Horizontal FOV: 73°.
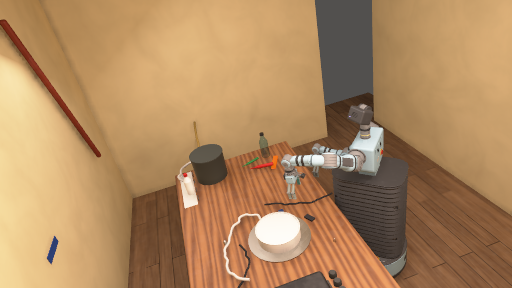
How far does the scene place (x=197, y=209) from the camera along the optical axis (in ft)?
8.110

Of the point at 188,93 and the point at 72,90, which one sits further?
the point at 188,93

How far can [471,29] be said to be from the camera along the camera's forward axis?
2.710 meters

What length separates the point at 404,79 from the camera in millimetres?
3715

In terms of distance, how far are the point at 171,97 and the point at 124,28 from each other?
0.802m

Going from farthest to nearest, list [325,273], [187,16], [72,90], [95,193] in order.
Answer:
[187,16], [72,90], [95,193], [325,273]

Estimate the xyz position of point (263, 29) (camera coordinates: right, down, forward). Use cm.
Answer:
(7.8, -119.6, 363.0)

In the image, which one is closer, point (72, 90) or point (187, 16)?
point (72, 90)

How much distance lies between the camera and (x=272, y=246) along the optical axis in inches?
77.25

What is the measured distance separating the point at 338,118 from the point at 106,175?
3.048 m

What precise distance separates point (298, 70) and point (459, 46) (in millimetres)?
1611

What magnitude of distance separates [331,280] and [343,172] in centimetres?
77.6

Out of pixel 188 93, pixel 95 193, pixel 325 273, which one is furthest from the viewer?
pixel 188 93

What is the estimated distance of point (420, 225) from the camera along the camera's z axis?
2.968 metres

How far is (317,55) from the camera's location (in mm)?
3929

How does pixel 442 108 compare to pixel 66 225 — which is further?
pixel 442 108

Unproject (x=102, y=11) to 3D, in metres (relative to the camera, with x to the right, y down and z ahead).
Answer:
(-1.394, -1.203, 3.158)

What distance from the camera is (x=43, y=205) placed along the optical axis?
6.556 ft

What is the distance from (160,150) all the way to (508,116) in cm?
326.9

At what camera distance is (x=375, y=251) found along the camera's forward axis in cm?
248.9

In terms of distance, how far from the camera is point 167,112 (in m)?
3.751

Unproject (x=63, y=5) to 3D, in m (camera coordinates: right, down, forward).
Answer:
(-1.692, -1.217, 3.056)

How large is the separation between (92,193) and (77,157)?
1.047 feet
